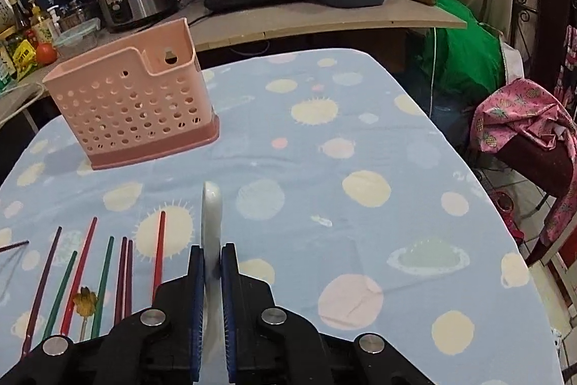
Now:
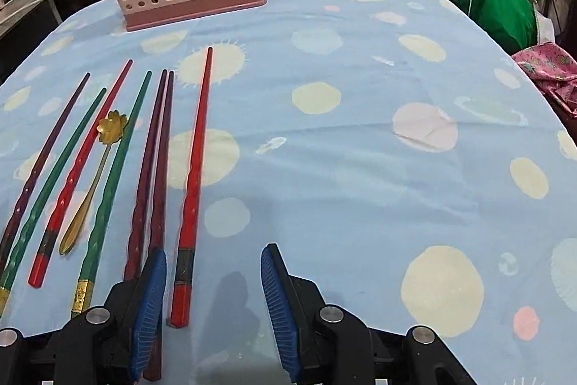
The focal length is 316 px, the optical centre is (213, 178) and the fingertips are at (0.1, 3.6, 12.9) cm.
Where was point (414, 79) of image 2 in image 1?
[349, 241]
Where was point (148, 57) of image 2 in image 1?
[110, 216]
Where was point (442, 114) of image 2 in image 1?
[369, 285]
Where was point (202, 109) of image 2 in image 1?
[156, 291]
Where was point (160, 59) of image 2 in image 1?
[120, 219]
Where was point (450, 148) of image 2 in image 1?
[370, 323]
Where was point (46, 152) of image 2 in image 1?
[35, 314]
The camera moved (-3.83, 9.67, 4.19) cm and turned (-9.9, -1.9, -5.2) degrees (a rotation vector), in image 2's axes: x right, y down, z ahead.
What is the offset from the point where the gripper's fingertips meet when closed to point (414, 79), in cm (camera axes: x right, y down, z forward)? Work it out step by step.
Same point in image 1: (349, 241)
Lens distortion: too large to triangulate
Depth by eye ≈ 19.8 cm
Right of the camera ≈ 15.4 cm
Down from the camera ≈ -7.6 cm
From the fingertips = (right, down, depth) - fingertips = (15.4, -7.6, 19.8) - (0.1, 3.6, 12.9) = (15.3, -11.2, 6.9) cm
If I closed now, would that point be between the fingertips? no
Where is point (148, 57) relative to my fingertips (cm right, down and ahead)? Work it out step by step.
Same point in image 1: (110, 216)
Lens distortion: too large to triangulate
Depth by eye ≈ 30.3 cm
Right of the camera ≈ -6.7 cm
Down from the camera ≈ -12.4 cm
From the fingertips = (right, down, depth) - fingertips = (-6.7, -12.4, 30.3) - (0.1, 3.6, 12.9) = (-6.8, -16.0, 17.4) cm
If I closed now, would that point be between the fingertips? no
